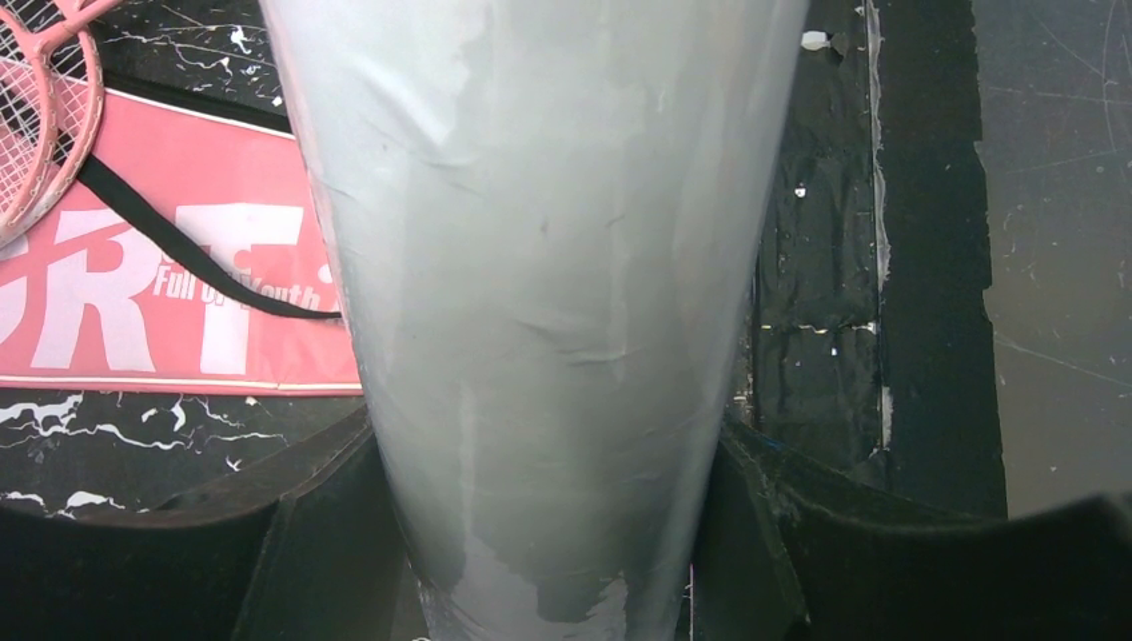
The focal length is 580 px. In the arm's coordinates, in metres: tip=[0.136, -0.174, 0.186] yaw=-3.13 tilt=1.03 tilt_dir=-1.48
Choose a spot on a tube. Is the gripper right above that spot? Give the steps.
Tube: at (539, 136)
Spot straight below the gripper: (546, 394)
Error right in the picture ≈ 0.012 m
Error up in the picture ≈ 0.023 m
Picture right, in the arm's axes = (cos(yaw), sin(yaw)) = (cos(-3.13), sin(-3.13)) = (-1.000, -0.012)
Picture up, in the arm's axes = (-sin(yaw), cos(yaw)) = (0.012, -1.000)
Move = error right × picture right + error up × picture up = 0.012 × (-1.000, -0.012) + 0.023 × (0.012, -1.000) = (-0.012, -0.023) m
New position = tip + move = (0.136, -0.174) + (-0.012, -0.023) = (0.124, -0.197) m
Distance to move = √((-0.012)² + (-0.023)²) = 0.026 m
Lined up (within 0.02 m)? 0.026 ≥ 0.02, so no
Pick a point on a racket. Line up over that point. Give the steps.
Racket: at (48, 66)
Spot straight below the gripper: (546, 394)
Error right in the picture ≈ -0.349 m
Error up in the picture ≈ 0.212 m
Picture right, in the arm's axes = (cos(yaw), sin(yaw)) = (cos(-3.13), sin(-3.13)) = (-1.000, -0.012)
Picture up, in the arm's axes = (-sin(yaw), cos(yaw)) = (0.012, -1.000)
Move = error right × picture right + error up × picture up = -0.349 × (-1.000, -0.012) + 0.212 × (0.012, -1.000) = (0.352, -0.208) m
New position = tip + move = (0.136, -0.174) + (0.352, -0.208) = (0.488, -0.382) m
Distance to move = √(0.352² + (-0.208)²) = 0.409 m
Lined up before moving (within 0.02 m)? 0.409 ≥ 0.02, so no
